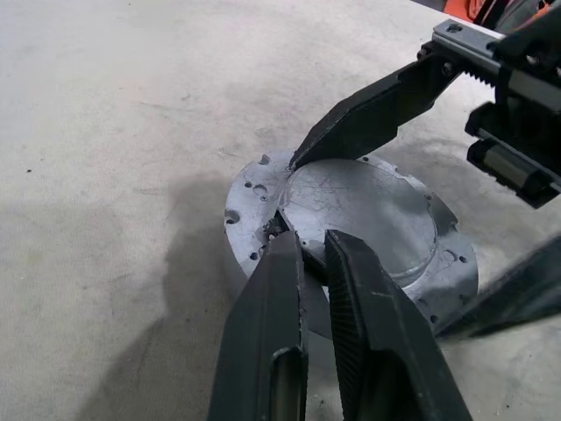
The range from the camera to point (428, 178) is 8.1 inches.
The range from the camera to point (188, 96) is 8.2 inches.
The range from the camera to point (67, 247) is 5.1 inches.
